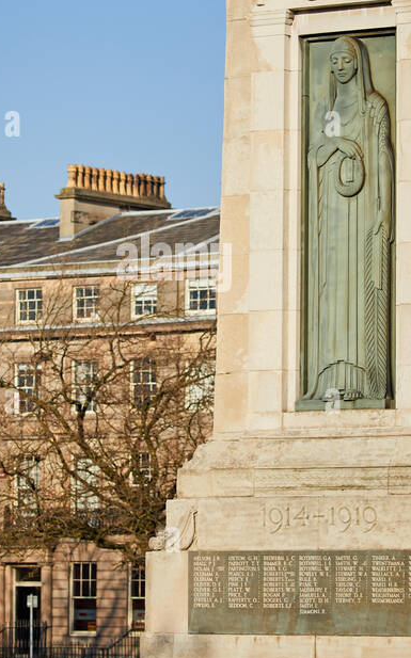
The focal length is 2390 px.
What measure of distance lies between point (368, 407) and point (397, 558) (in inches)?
67.0

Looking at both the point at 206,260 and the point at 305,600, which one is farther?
the point at 206,260

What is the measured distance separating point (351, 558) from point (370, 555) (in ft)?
0.71

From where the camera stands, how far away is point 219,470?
23920mm

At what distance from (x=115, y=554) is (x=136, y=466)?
19453 millimetres

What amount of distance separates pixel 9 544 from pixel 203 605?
36.9 metres

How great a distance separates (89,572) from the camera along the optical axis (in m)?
79.4

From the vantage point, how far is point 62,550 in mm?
79369

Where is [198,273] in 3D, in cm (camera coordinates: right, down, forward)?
(-22, -162, 6993)

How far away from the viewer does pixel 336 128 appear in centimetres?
2394

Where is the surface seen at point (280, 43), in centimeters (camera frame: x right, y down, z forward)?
(76, -290, 2424)

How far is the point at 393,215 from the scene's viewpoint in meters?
23.5

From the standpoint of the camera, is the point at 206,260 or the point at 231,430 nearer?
the point at 231,430

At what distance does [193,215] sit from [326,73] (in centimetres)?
5450

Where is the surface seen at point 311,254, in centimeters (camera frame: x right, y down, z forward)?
(106, -75, 2404)

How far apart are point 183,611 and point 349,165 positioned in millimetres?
4743

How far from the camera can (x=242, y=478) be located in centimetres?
2370

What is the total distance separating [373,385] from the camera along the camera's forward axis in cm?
2351

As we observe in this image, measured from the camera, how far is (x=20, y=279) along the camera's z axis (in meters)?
79.9

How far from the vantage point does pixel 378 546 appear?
74.4 ft

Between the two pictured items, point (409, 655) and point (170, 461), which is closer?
point (409, 655)
